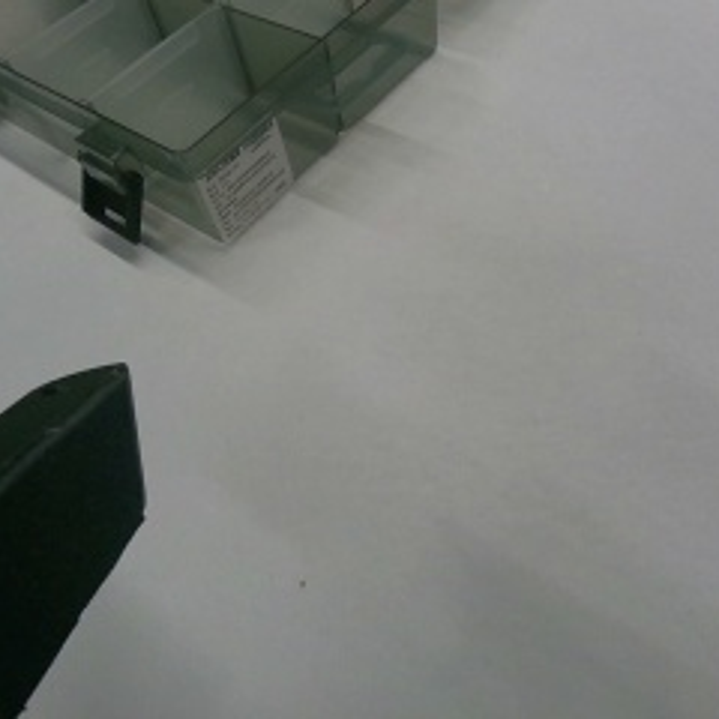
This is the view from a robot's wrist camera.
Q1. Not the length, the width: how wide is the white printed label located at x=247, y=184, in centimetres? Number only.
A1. 3

